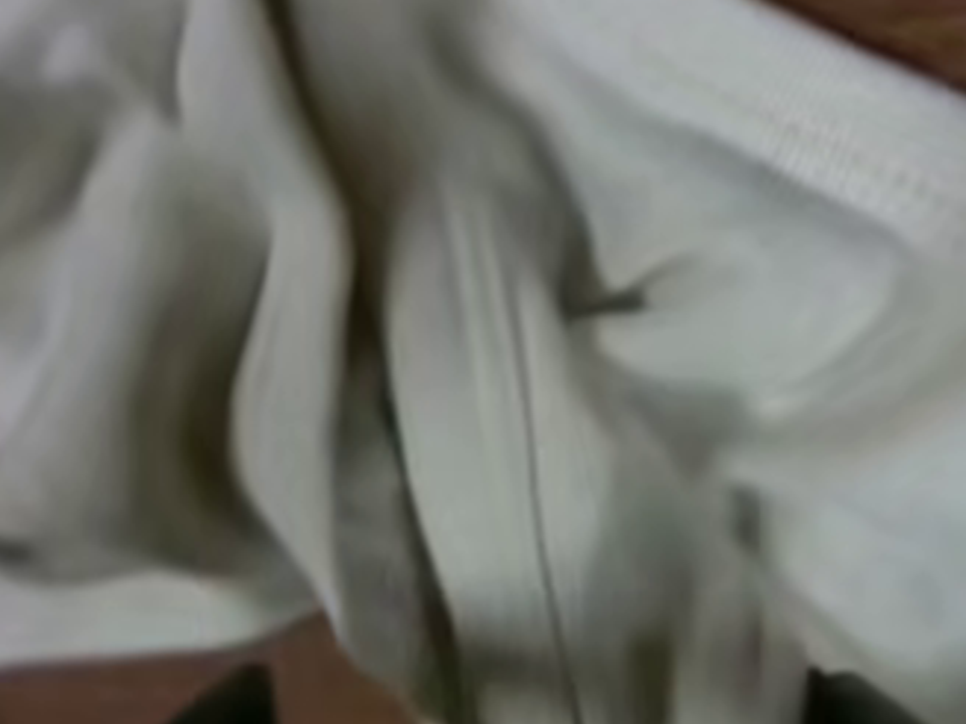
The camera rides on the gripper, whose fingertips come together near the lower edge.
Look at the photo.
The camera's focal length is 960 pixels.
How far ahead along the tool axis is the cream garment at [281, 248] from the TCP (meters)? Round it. 0.04 meters
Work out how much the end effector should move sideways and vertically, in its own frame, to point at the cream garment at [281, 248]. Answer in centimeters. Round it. left 3 centimeters, then up 4 centimeters
